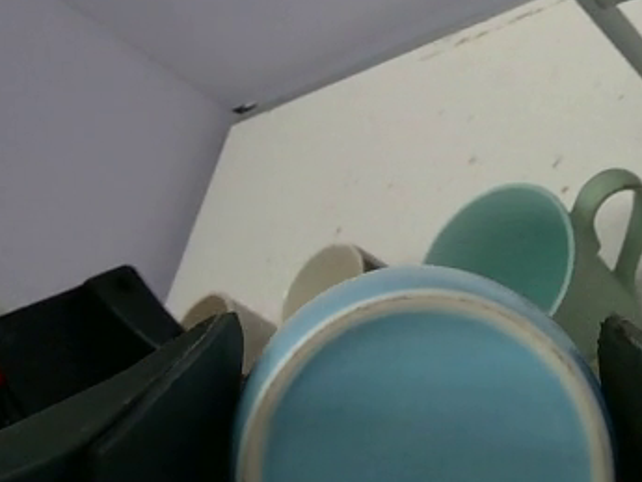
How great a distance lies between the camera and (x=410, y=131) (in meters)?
0.690

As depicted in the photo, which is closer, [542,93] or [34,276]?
[542,93]

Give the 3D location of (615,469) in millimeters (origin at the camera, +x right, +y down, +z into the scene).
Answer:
(46, 36, 111)

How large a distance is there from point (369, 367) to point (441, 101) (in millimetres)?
588

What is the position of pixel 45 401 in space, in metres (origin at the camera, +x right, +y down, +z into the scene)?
(-0.087, 0.051, 0.249)

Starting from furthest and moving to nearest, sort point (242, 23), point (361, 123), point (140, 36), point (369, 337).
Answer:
point (140, 36)
point (242, 23)
point (361, 123)
point (369, 337)

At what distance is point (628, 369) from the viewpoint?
0.119m

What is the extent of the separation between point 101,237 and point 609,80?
64.6 cm

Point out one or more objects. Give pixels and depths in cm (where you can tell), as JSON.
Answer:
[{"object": "sage green mug", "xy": [533, 257], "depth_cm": 43.0}, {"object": "beige cup", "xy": [328, 276]}]

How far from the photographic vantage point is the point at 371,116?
75.5 cm

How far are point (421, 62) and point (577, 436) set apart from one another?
0.658 m

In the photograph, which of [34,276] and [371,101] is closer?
[371,101]

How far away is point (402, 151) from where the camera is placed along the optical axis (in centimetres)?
68.4

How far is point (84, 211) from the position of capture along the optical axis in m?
0.928

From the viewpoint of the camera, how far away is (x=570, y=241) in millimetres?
346

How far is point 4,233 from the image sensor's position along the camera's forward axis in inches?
34.25

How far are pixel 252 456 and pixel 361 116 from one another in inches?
26.63

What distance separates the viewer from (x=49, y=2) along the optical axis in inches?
36.48
